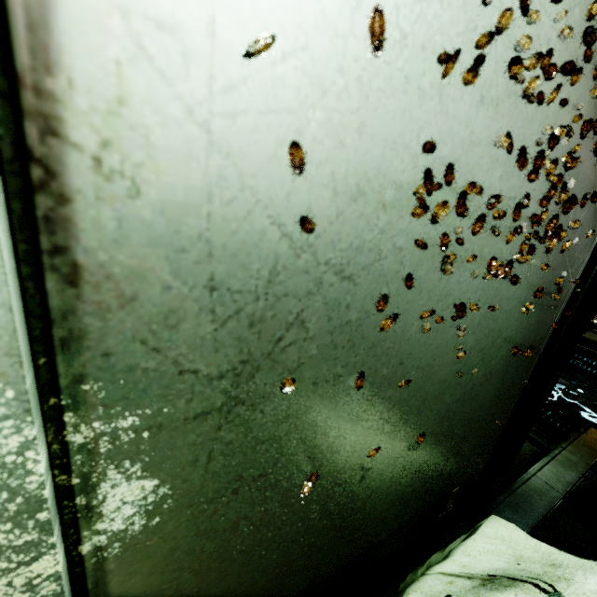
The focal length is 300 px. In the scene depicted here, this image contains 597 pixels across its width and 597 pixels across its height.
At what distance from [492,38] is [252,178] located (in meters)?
0.32

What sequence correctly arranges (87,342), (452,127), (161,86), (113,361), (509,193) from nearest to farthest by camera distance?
(161,86)
(87,342)
(113,361)
(452,127)
(509,193)

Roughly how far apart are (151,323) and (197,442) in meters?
0.23

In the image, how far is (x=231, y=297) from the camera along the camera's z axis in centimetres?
42

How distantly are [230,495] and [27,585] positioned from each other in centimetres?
29

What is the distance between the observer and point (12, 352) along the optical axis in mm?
287

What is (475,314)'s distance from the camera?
0.82 meters

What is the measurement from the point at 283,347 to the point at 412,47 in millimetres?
481

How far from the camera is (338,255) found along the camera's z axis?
490 millimetres

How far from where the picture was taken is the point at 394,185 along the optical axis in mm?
496

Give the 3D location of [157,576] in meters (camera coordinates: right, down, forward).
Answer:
(-0.26, 0.52, 0.55)

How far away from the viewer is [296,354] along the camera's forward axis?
53 centimetres

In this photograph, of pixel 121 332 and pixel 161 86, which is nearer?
pixel 161 86

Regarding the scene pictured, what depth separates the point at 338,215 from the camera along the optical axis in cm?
46

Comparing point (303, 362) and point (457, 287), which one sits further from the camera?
point (457, 287)

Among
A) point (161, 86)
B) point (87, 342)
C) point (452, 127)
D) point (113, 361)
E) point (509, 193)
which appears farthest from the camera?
point (509, 193)

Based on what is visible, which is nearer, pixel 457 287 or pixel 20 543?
pixel 20 543

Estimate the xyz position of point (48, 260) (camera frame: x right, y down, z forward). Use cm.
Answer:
(-25, -4, 30)

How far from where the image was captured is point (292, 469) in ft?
2.13

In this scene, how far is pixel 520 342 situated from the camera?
1.09 metres

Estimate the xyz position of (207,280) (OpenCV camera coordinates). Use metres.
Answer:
(-0.12, -0.02, 0.39)

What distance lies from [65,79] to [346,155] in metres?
0.32

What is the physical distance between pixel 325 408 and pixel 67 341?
0.47m
